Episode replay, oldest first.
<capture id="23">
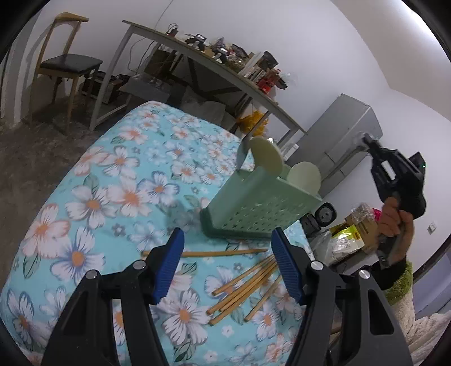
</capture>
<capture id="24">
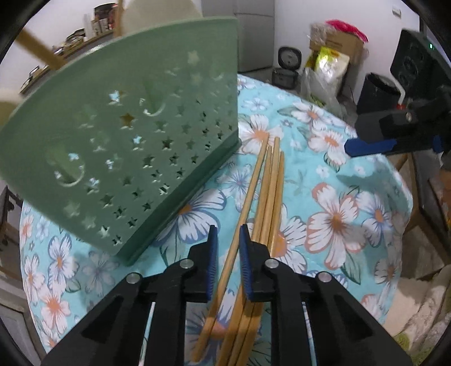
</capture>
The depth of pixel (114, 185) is 88 mm.
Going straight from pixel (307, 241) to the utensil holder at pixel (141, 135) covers 143 mm.
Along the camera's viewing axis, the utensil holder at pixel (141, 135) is 89 mm out.
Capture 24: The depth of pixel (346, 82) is 1239 mm.
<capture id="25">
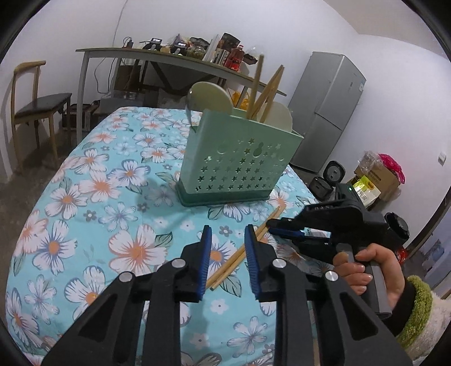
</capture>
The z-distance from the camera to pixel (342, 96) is 1523 mm.
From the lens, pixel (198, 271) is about 76 mm away.
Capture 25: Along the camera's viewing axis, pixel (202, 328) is 122 mm out.
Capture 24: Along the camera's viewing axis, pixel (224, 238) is 134 mm out.
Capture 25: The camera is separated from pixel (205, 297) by 151 mm.
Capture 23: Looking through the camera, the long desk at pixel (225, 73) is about 711 mm away.
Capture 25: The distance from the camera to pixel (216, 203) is 275 mm.
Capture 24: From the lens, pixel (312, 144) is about 190 mm away.
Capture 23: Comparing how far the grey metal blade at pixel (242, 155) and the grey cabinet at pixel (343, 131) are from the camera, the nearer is the grey metal blade.
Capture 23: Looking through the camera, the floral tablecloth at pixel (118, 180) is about 219 mm away.
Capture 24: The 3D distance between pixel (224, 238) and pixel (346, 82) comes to 2056 mm.
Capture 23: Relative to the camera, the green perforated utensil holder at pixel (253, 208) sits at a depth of 251 mm.
